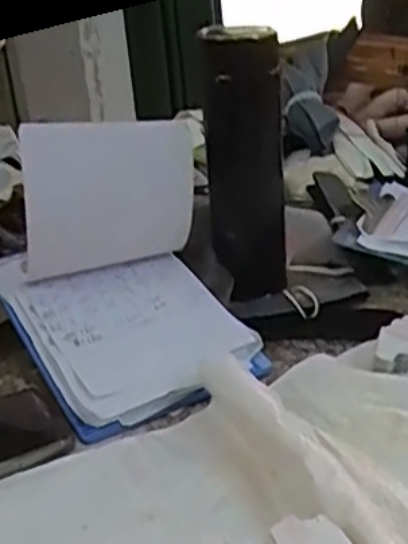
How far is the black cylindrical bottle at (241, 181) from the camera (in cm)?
65.8
